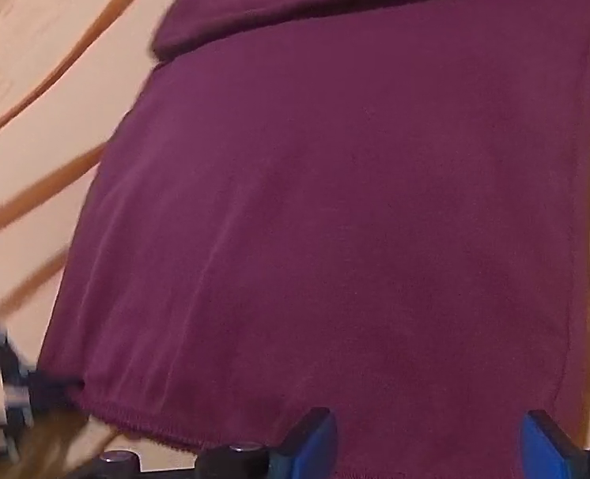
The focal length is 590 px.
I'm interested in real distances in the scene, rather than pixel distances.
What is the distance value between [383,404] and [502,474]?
0.07m

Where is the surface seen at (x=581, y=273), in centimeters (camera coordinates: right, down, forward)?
(13.5, 1.5, 25.8)

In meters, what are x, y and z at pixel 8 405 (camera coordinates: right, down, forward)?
(-0.191, 0.100, 0.341)

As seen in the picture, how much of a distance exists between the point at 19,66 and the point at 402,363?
0.81 meters

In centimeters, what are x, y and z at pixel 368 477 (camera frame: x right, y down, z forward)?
(3.1, 11.2, 26.2)

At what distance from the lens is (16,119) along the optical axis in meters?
0.71

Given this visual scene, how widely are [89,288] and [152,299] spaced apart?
0.260 feet

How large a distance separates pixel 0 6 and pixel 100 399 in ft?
3.02

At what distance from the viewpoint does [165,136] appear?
0.48m

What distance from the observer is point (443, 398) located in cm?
26.0

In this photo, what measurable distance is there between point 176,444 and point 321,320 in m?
0.12

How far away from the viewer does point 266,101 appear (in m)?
0.43

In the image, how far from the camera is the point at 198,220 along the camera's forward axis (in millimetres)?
399

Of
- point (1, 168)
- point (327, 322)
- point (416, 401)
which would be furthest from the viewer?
point (1, 168)

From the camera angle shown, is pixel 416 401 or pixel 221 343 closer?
pixel 416 401

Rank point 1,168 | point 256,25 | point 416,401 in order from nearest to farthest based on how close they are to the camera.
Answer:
point 416,401 → point 256,25 → point 1,168

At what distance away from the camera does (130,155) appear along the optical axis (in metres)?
0.49

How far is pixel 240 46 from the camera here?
49.8cm

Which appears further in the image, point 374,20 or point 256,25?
point 256,25

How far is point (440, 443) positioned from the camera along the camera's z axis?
25.1 centimetres

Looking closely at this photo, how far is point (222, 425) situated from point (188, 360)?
0.154 ft

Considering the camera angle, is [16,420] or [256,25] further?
[256,25]

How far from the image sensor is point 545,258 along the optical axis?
0.865 ft
